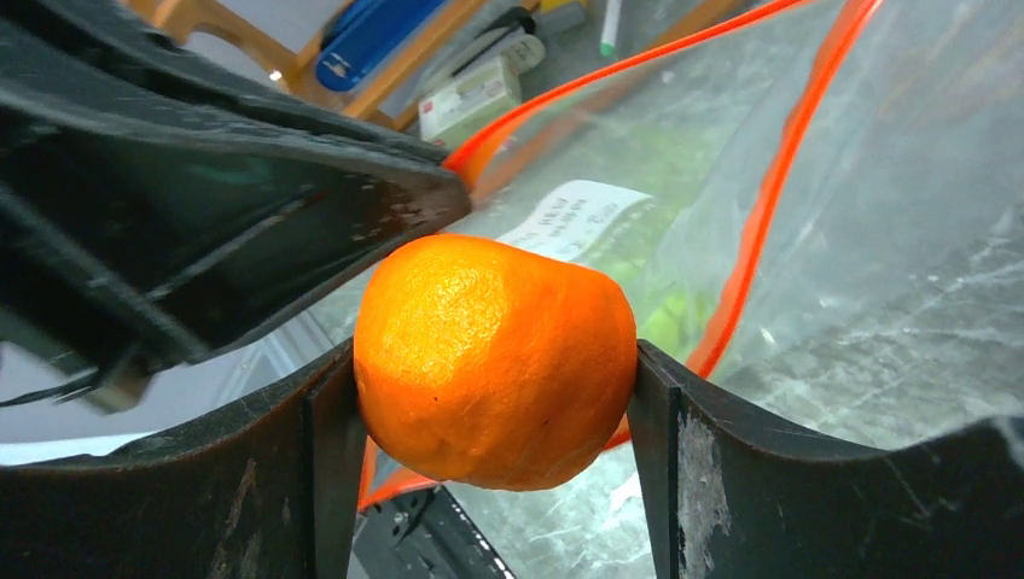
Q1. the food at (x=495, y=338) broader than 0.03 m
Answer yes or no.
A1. yes

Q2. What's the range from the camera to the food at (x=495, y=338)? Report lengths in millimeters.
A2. 107

